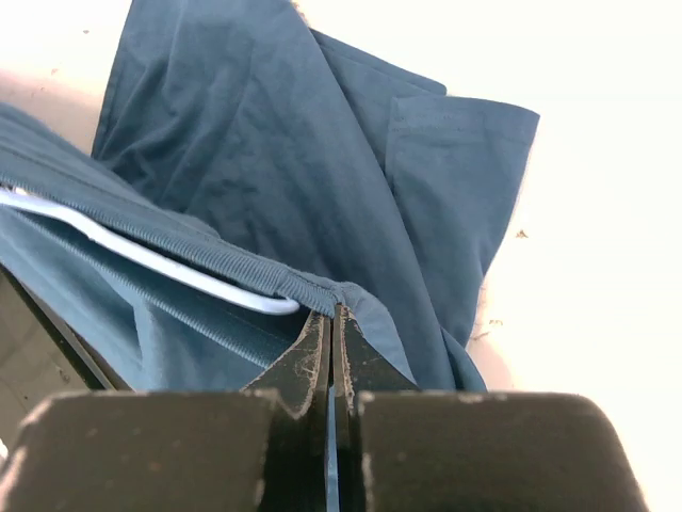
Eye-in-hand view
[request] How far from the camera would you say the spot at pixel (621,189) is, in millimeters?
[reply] 239 millimeters
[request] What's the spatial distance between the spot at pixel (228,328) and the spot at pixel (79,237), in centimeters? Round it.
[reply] 7 centimeters
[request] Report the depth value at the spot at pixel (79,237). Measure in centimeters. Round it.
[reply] 16 centimeters
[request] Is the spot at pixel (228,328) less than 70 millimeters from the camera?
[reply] nope
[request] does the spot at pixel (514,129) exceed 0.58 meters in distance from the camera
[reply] nope
